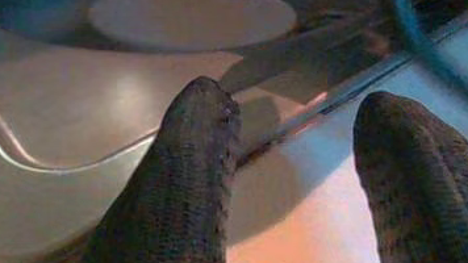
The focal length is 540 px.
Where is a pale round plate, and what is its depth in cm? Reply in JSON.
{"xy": [166, 11], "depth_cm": 50.0}
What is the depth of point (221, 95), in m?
0.098
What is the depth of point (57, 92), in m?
0.153
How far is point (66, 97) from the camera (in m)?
0.152
